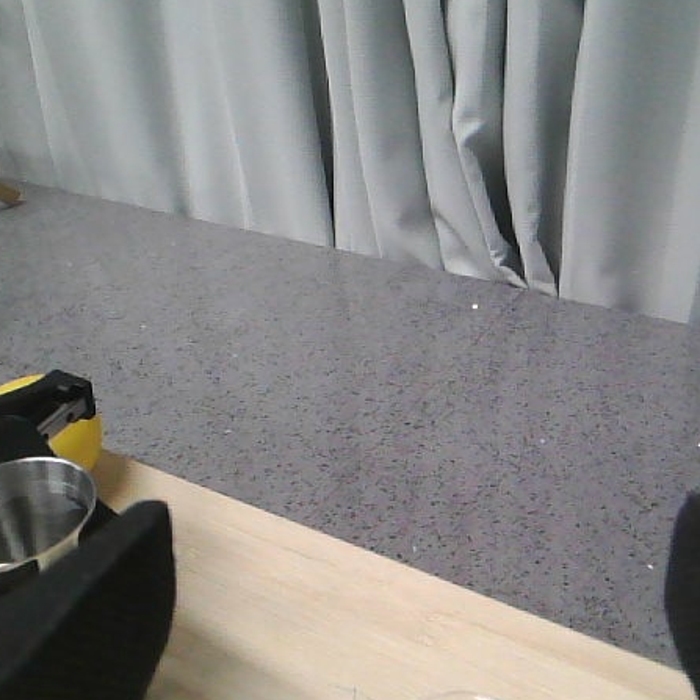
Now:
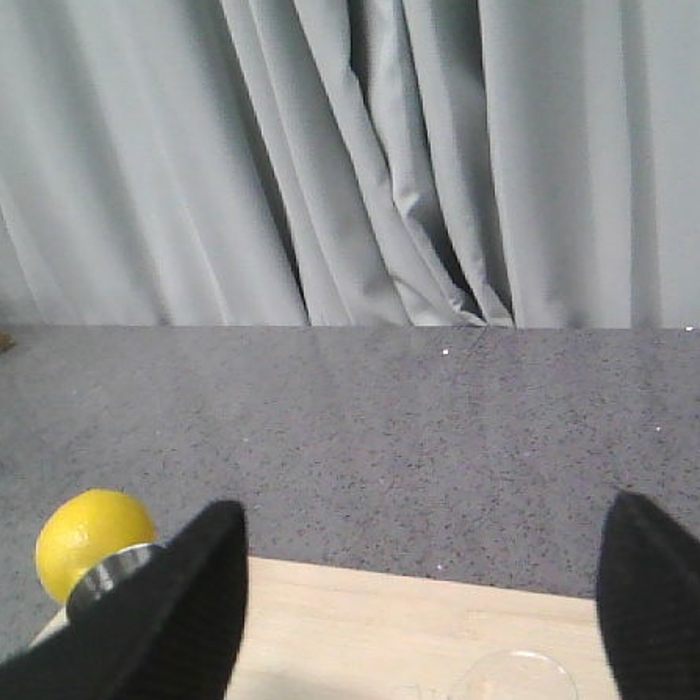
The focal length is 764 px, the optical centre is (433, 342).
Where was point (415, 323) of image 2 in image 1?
[448, 268]
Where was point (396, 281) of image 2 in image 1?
[437, 217]
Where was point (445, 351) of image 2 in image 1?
[474, 306]
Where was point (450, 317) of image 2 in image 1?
[487, 269]
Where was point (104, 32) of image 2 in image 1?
out of view
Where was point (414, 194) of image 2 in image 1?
[475, 121]
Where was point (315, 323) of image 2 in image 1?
[340, 246]
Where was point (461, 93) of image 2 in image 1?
[554, 10]
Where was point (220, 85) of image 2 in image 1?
out of view
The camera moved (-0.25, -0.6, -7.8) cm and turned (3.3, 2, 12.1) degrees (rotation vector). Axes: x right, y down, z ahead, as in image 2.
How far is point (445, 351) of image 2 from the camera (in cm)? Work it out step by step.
Same point in image 1: (474, 306)
Lens distortion: small
Without the rotation = (474, 306) rotated by (-3.3, -2, -12.1) degrees = (444, 345)
Shift in y = 345 - 351 = -6 px, too small to triangulate
Estimated depth ≈ 71.6 cm
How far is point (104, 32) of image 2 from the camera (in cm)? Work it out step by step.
Same point in image 1: out of view, so can't triangulate
Estimated depth ≈ 73.7 cm
